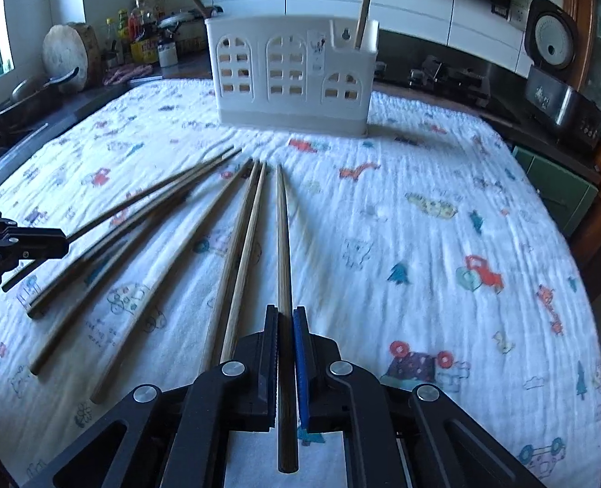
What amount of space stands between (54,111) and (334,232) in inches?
37.88

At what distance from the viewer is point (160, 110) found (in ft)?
1.28

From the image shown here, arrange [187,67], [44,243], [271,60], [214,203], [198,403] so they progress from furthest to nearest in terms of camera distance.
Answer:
[187,67] > [271,60] > [214,203] > [44,243] > [198,403]

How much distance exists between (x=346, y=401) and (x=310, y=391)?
0.034ft

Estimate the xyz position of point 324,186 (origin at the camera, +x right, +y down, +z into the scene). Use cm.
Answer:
(2.1, -4.9, 24.1)

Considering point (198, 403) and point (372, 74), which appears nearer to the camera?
point (198, 403)

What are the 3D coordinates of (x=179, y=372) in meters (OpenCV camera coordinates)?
(-0.063, 0.068, 0.128)

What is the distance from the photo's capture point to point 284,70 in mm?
267

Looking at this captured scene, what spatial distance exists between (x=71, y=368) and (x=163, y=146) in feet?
0.86

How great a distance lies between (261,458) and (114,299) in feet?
0.44

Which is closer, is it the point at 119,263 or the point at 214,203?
the point at 119,263

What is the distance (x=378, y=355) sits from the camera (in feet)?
0.46

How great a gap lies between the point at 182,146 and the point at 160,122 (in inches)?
4.51

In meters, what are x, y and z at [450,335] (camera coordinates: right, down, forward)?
(0.092, 0.055, 0.149)

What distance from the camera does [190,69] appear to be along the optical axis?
666mm

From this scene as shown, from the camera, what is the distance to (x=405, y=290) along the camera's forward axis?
0.17 m

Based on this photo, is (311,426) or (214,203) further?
(214,203)

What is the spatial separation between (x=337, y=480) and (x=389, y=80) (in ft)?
2.56

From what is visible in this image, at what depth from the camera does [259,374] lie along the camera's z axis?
0.07 m

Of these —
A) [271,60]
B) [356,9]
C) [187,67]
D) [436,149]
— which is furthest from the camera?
[356,9]

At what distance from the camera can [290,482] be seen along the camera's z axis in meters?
0.10

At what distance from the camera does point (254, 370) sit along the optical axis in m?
0.08

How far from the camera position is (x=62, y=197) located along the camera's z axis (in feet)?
0.75
